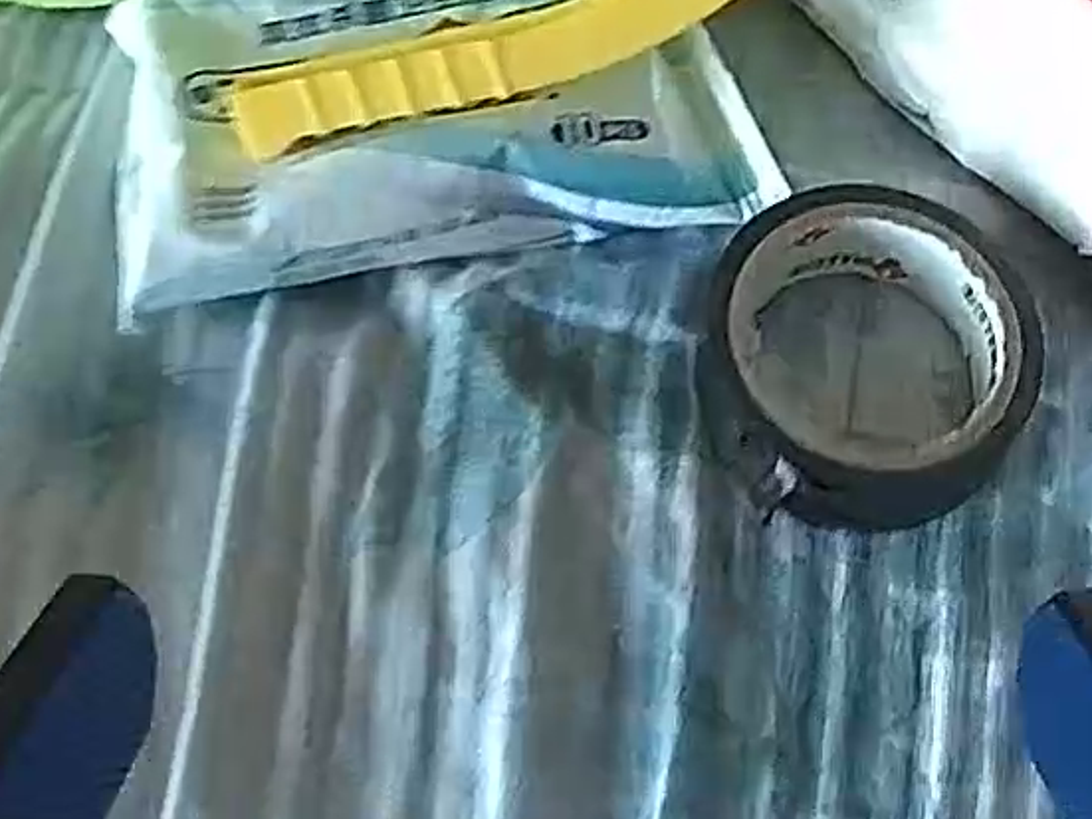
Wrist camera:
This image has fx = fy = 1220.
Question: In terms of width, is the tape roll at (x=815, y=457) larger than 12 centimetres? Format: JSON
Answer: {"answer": false}

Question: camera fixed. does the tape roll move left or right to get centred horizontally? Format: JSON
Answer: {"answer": "left"}

